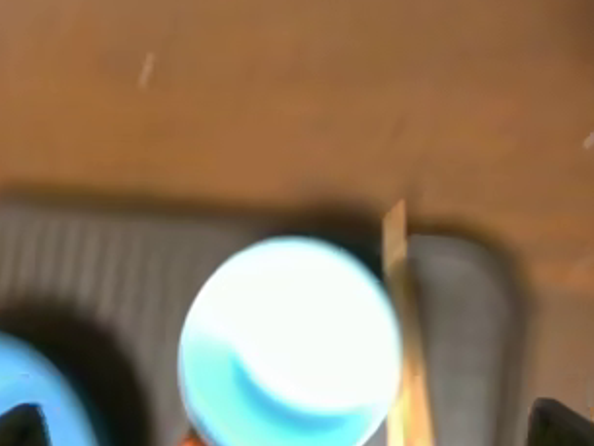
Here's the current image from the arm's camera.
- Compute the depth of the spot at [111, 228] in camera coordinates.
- About 0.432 m from the camera.
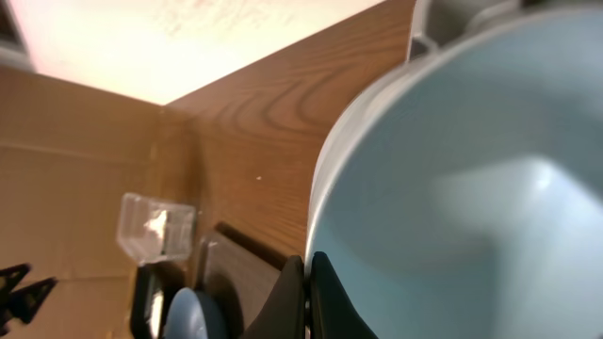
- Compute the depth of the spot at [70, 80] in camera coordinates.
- About 0.907 m from the camera.
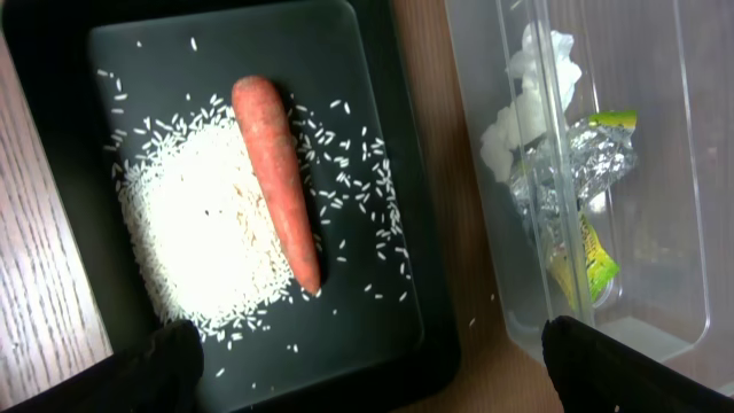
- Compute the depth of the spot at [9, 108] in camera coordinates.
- About 0.205 m from the camera.
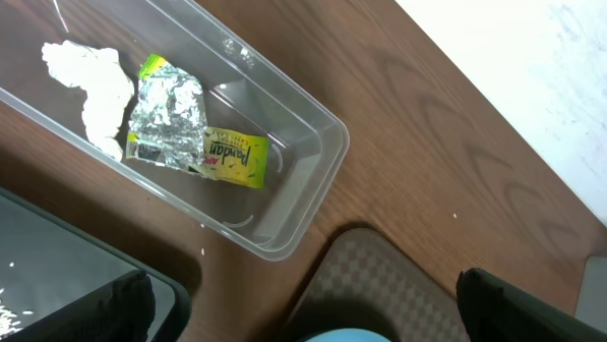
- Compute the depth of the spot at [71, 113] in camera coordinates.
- About 0.286 m from the camera.
